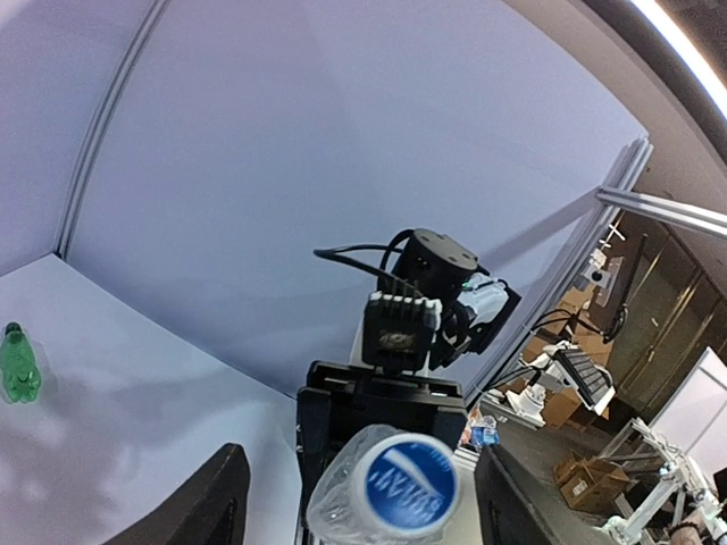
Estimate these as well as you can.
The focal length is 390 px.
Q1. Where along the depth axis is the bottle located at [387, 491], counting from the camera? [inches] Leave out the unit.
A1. 3.4

